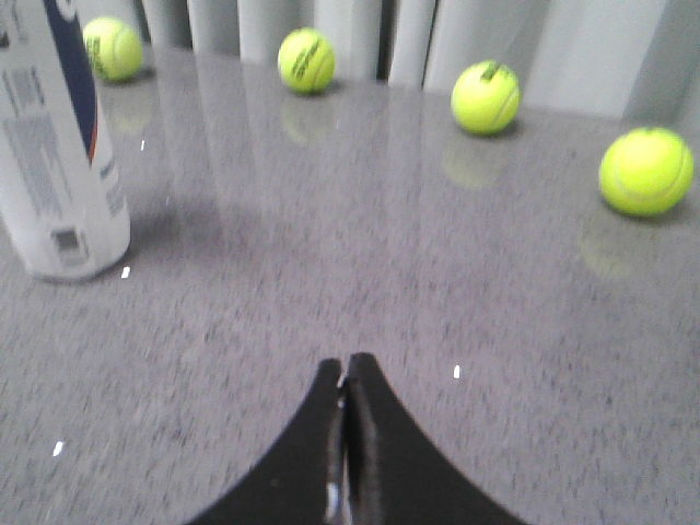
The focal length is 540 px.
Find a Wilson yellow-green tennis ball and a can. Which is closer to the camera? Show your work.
Wilson yellow-green tennis ball: at (645, 177), depth ≈ 41.2 cm
Can: at (63, 210), depth ≈ 33.4 cm
Compare the depths: 33.4 < 41.2
Closer to the camera: can
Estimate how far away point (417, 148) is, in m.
0.54
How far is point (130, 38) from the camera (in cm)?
63.2
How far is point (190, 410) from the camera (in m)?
0.28
